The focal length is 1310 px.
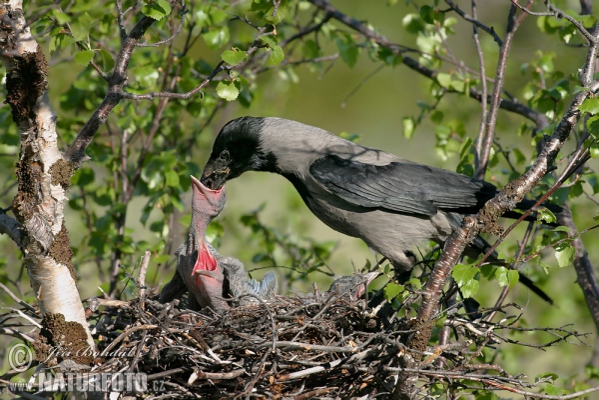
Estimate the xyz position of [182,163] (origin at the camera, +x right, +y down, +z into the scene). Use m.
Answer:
(-0.85, -0.26, 9.55)

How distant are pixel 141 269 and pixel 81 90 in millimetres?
2826

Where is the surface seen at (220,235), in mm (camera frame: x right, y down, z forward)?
(-590, 264, 9773)

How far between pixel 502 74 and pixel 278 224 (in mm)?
6538

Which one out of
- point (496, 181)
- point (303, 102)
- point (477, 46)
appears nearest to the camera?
point (477, 46)

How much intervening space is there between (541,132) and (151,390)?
3024 mm

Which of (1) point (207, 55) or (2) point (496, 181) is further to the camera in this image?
(1) point (207, 55)

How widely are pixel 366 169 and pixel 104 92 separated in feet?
8.07

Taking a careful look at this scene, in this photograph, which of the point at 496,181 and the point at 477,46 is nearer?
the point at 477,46

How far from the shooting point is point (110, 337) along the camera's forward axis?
24.2 ft

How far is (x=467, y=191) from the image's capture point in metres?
8.55

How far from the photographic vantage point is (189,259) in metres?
8.38

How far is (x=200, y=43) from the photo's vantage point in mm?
17703

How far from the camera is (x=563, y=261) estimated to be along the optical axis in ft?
21.5

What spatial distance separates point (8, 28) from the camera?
5.45 metres

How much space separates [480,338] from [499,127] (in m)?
6.02

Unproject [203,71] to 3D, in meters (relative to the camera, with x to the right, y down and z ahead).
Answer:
(-0.75, -0.99, 10.18)

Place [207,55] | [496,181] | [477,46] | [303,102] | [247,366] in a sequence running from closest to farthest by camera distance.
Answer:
[247,366], [477,46], [496,181], [207,55], [303,102]

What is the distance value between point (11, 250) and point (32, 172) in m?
6.34

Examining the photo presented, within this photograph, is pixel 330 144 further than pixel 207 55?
No

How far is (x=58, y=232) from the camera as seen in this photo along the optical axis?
20.0ft

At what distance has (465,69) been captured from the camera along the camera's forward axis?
9.76 m

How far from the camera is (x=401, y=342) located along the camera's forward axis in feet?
21.4
